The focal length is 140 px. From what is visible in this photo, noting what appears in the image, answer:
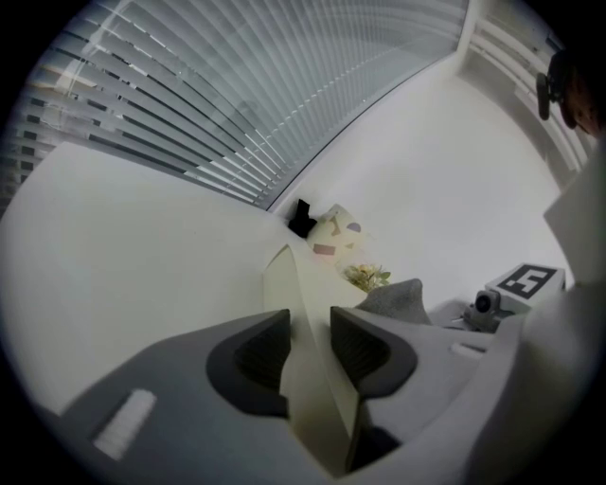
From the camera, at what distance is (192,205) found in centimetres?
18.4

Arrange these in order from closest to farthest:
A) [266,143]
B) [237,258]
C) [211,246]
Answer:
[211,246] < [237,258] < [266,143]

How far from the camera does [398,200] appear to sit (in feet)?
1.911

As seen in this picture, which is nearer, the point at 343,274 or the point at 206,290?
the point at 206,290

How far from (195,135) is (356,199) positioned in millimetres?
650

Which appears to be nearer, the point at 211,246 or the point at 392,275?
the point at 211,246

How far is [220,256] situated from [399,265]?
0.685 meters

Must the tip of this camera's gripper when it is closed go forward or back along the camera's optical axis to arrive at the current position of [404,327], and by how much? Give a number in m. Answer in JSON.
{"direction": "back", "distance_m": 0.052}

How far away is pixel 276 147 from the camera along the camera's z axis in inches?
13.35

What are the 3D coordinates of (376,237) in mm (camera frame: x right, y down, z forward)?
(333, -18, 620)

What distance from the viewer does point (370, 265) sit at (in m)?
0.519

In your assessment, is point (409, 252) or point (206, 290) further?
point (409, 252)

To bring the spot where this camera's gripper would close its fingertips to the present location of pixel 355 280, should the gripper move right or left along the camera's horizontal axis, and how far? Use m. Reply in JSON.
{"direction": "right", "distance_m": 0.178}

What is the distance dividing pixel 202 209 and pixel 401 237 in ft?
2.340

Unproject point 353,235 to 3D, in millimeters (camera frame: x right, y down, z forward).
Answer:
(173, -20, 487)

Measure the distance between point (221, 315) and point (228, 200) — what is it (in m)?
0.274

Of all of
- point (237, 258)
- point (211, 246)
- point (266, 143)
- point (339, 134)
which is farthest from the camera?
point (339, 134)

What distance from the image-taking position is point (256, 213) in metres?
0.374

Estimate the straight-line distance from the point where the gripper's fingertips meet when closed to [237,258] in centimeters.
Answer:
12.5

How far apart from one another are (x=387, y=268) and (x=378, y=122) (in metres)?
0.643

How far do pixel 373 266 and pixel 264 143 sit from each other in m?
0.537

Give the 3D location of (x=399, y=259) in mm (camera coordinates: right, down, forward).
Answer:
(431, 82, 579)

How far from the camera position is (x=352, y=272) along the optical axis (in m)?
0.519

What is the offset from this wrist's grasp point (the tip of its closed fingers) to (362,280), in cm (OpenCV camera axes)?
(19.9, 8.9, 37.1)

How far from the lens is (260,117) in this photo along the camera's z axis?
248mm

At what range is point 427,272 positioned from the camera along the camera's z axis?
0.526 m

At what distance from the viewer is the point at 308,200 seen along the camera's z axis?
586 mm
